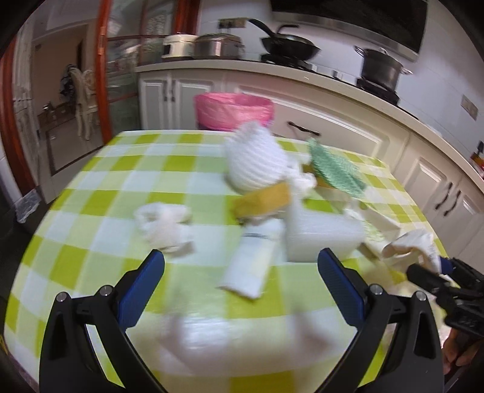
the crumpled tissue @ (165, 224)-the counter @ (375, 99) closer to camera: crumpled tissue
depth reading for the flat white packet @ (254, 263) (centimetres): 16.5
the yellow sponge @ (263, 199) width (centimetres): 2.8
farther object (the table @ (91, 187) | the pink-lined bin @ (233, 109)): pink-lined bin
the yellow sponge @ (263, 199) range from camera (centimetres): 18.6
